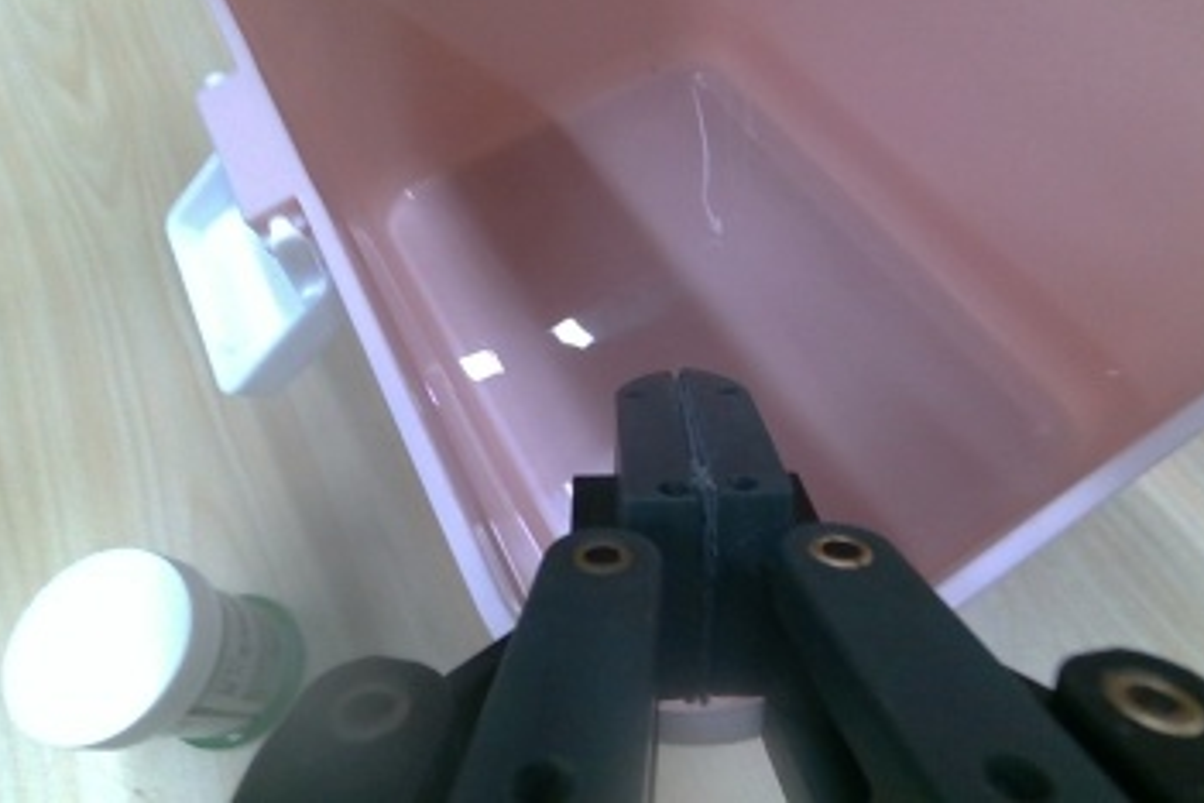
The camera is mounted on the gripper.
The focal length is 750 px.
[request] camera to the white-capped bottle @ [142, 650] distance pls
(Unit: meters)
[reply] Approx. 0.154 m
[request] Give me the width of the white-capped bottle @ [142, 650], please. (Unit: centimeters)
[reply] Approx. 3.7 cm
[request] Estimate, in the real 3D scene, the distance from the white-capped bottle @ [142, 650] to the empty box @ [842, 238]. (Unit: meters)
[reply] Approx. 0.222 m
